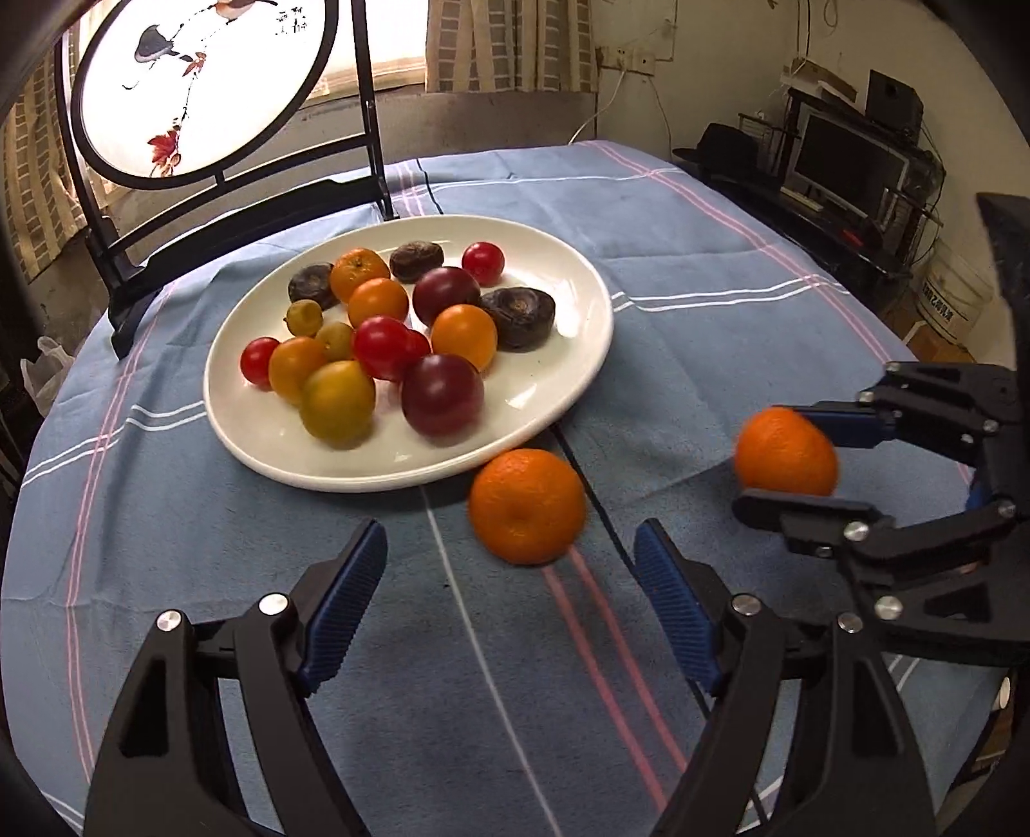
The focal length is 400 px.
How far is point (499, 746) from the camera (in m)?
0.11
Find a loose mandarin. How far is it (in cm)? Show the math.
Pixel: (526, 506)
Opposite edges: (467, 507), (586, 507)
Size in pixels = 586 - 467 = 119 px
Actual size ~ 4.4 cm
Distance = focal length * actual size / size in pixels = 400 * 4.4 / 119 = 14.8 cm
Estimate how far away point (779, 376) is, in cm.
22.5
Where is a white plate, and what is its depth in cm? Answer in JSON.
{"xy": [567, 400], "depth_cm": 16.6}
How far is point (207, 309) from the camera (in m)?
0.28
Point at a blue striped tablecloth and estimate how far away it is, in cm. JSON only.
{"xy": [709, 290], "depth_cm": 28.8}
